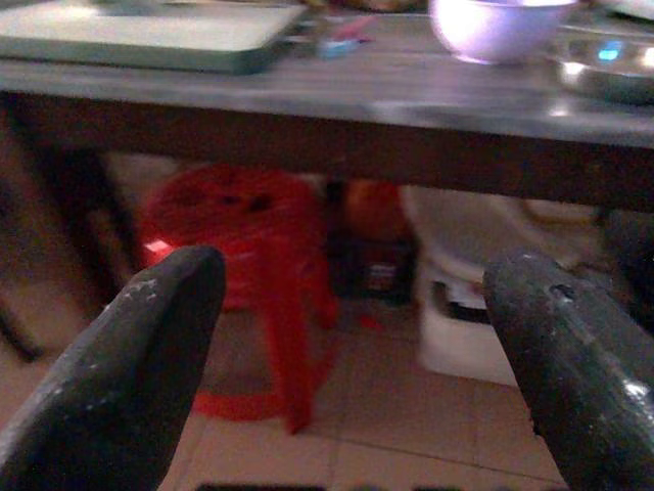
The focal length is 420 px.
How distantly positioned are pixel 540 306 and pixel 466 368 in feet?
2.855

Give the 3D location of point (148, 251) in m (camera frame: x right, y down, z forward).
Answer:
(-0.254, 0.010, 0.581)

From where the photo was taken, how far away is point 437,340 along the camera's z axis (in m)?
0.826

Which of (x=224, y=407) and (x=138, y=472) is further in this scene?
(x=224, y=407)

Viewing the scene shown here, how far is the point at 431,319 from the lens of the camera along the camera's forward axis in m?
0.800

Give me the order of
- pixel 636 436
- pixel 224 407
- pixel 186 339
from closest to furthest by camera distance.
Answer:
pixel 636 436, pixel 186 339, pixel 224 407

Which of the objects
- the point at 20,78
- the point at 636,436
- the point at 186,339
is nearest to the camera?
the point at 636,436

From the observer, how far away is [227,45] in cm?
40.3

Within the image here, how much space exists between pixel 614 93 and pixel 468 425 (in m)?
0.706

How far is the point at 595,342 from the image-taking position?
2.46 inches

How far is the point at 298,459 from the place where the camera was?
79.5 centimetres

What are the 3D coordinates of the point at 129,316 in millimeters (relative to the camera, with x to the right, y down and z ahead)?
(-32, 11, 65)

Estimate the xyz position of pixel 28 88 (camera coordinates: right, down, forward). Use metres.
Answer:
(-0.288, -0.148, 0.395)

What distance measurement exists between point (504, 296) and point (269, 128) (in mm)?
316

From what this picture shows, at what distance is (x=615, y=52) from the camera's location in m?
0.413

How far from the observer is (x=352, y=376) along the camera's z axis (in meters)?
0.922

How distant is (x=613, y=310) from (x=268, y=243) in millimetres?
522

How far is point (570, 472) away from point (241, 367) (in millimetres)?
906

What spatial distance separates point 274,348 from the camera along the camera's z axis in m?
0.659

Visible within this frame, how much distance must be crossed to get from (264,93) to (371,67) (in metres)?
0.138

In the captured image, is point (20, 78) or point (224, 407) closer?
point (20, 78)

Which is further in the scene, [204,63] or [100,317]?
[204,63]

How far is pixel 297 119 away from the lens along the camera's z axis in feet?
1.180
